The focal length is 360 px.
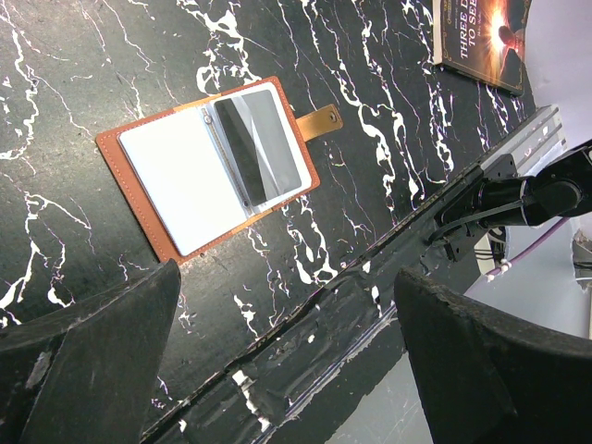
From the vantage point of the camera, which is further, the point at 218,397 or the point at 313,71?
the point at 313,71

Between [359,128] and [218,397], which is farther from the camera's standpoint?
[359,128]

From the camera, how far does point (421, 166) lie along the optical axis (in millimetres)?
425

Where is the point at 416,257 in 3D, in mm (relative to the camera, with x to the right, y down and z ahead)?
(147, 38, 418)

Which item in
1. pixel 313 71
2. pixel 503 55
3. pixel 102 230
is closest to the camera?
pixel 102 230

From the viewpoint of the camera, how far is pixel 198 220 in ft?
0.876

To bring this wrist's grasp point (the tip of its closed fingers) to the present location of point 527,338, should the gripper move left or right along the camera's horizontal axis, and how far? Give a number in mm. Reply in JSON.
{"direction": "right", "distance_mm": 50}

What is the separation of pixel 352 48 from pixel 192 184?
226mm

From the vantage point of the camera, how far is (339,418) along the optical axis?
0.349m

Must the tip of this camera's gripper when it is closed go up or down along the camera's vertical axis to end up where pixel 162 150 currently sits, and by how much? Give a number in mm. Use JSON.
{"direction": "up", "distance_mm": 71}

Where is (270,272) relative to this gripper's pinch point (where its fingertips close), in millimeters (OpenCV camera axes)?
(-14, 22, 161)

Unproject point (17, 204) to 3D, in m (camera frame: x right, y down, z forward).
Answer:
(-0.163, -0.012, 0.215)

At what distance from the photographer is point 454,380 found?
0.093m

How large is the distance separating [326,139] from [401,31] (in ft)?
0.585

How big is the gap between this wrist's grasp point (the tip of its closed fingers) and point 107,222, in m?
0.153

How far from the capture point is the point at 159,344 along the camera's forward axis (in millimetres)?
126

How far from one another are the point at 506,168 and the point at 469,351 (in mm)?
522

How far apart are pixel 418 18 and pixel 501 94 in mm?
200

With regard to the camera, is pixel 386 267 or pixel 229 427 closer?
pixel 229 427

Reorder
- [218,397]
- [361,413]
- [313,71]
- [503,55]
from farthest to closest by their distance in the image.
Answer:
[503,55] > [361,413] > [313,71] > [218,397]

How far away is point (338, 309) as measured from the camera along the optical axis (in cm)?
35.3

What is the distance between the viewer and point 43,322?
0.279 feet

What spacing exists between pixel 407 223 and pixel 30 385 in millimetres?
390

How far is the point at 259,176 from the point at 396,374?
267 mm

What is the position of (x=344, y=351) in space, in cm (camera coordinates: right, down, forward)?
(5.4, 12.5, 35.7)

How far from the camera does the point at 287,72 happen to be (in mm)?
323

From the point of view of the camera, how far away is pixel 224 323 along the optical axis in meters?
0.287
